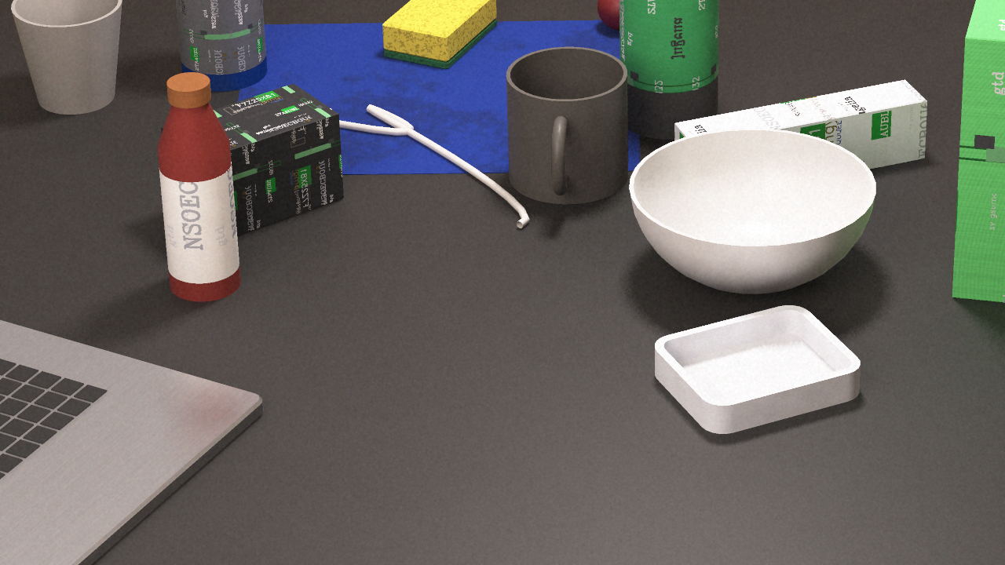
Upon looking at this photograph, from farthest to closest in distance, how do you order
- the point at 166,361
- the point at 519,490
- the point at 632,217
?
the point at 632,217 → the point at 166,361 → the point at 519,490

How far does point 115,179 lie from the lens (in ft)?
8.123

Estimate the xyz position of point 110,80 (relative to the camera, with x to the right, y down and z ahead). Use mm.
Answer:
(-310, -160, 2573)

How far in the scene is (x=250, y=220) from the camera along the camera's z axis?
7.855ft

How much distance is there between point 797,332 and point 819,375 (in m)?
0.054

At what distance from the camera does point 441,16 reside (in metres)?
2.636

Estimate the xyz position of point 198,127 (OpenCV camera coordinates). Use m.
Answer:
(-0.211, -0.108, 2.254)

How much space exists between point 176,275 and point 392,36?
0.399 m

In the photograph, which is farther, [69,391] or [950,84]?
[950,84]

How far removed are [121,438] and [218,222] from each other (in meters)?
0.213

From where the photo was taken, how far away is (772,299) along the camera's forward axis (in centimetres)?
229.5

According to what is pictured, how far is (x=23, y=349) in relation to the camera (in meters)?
2.240

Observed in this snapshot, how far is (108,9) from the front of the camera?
8.479 ft

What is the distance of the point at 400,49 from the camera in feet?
8.634

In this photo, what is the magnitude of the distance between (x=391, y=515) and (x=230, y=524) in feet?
0.337

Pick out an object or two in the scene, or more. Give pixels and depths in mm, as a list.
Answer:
- bowl (752, 206): 2379 mm
- sponge (437, 30): 2614 mm

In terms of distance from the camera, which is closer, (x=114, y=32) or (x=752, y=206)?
(x=752, y=206)

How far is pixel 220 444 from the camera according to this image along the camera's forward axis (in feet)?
7.021
